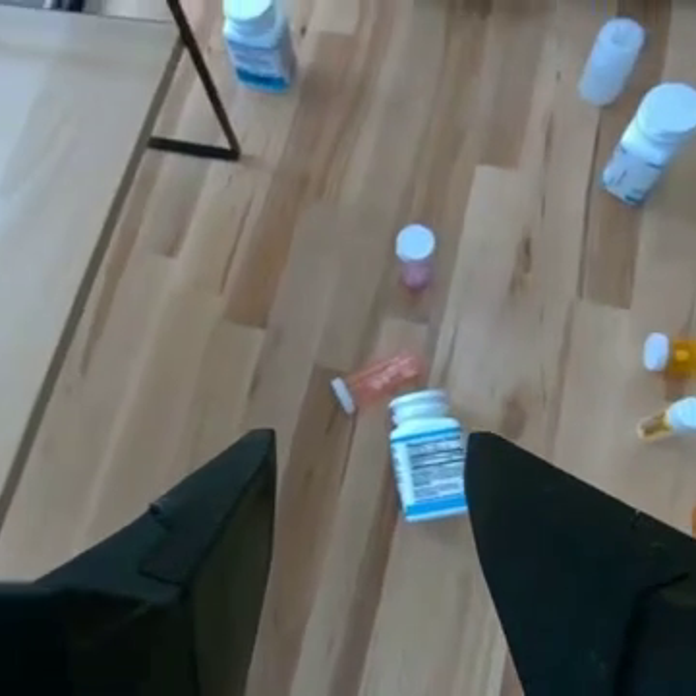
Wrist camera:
Want the labelled bottle at (671,113) closer to the image centre? Push it from which side, left or right?
right
Which side, left or right, should the arm veer to avoid clipping the labelled bottle at (671,113)?
left
